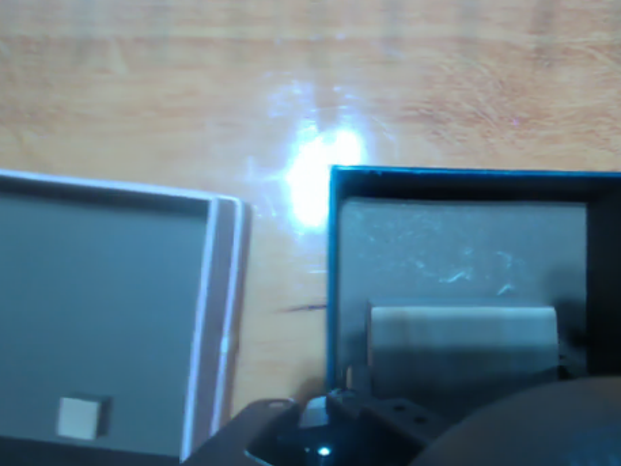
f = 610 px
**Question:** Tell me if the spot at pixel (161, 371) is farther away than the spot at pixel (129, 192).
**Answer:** Yes

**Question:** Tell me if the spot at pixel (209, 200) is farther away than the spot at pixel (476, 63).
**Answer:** No

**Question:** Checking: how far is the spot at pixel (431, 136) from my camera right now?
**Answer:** The depth is 360 mm.

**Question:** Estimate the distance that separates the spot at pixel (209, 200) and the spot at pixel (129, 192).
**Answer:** That's roughly 46 mm.

